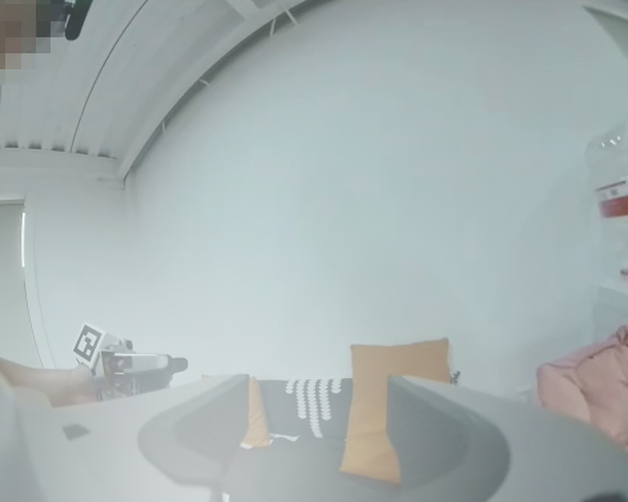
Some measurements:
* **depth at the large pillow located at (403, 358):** 619 mm
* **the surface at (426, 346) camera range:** 619 mm
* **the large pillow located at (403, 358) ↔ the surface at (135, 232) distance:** 2464 mm
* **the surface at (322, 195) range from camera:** 852 mm
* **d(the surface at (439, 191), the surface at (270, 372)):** 1164 mm
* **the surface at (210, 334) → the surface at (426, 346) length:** 1224 mm
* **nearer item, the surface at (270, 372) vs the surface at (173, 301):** the surface at (270, 372)
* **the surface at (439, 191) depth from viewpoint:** 663 mm
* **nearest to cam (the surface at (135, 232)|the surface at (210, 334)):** the surface at (210, 334)
